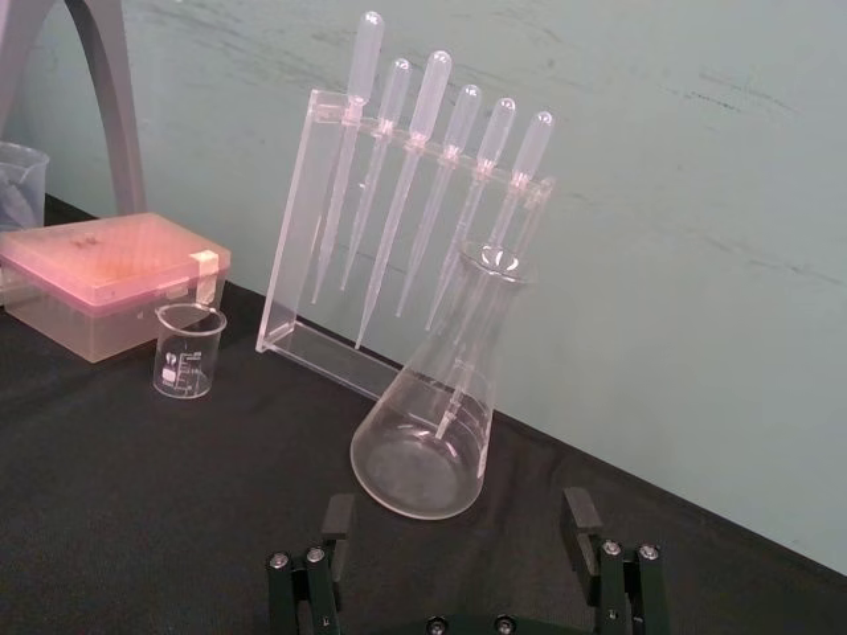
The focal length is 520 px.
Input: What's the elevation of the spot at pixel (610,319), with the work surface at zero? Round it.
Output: About 3 cm
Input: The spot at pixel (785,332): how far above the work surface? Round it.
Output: About 10 cm
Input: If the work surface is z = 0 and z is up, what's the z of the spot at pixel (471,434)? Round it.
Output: About 5 cm
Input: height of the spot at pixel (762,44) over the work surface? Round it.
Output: About 34 cm
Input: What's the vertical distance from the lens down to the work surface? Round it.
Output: About 22 cm
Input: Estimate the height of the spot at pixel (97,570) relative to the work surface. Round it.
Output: About 0 cm
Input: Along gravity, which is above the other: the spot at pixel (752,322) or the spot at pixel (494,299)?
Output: The spot at pixel (494,299)
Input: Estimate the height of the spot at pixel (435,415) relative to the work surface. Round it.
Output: About 5 cm
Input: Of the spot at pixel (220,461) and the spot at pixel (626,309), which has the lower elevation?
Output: The spot at pixel (220,461)
